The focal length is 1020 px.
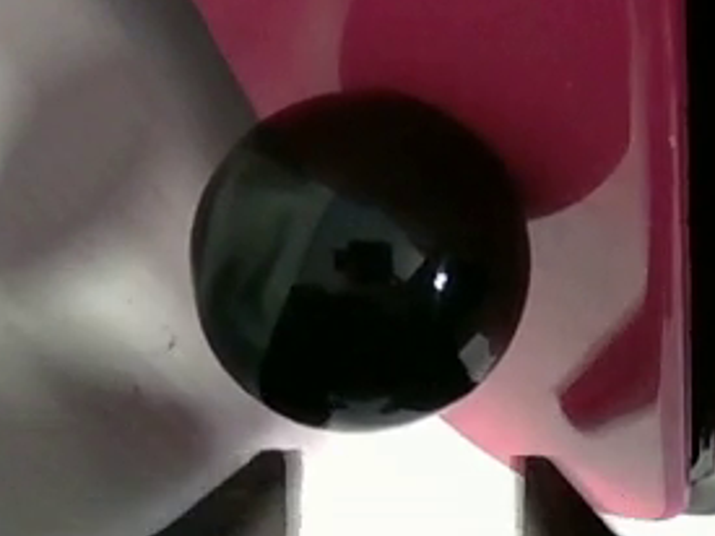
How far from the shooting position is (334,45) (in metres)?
0.095

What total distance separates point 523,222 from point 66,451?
6.5 cm

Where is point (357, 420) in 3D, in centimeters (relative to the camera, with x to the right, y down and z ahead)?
(0.0, 1.4, 9.4)

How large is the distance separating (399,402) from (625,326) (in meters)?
0.031

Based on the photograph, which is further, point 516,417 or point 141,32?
point 516,417

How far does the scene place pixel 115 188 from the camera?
11.6 cm

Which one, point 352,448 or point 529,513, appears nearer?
point 529,513

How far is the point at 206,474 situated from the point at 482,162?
79 mm

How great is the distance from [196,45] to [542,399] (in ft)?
0.208

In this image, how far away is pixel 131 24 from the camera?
110 millimetres

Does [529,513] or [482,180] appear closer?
[482,180]

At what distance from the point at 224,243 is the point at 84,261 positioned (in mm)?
31

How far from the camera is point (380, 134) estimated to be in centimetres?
8.8

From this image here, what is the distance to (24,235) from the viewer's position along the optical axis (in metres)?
0.109

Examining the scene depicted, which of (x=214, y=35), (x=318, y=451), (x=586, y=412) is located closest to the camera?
(x=214, y=35)

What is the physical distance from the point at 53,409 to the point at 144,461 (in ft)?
0.068

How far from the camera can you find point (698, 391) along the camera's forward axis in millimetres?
120

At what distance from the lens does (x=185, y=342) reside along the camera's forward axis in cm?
13.6

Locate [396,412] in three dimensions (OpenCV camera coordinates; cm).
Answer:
(0.4, 1.3, 9.4)

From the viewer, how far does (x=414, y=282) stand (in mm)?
86

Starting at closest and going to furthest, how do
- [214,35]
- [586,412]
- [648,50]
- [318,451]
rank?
1. [648,50]
2. [214,35]
3. [586,412]
4. [318,451]

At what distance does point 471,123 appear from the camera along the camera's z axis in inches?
3.64

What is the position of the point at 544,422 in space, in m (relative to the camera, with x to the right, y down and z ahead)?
(0.027, 0.022, 0.143)
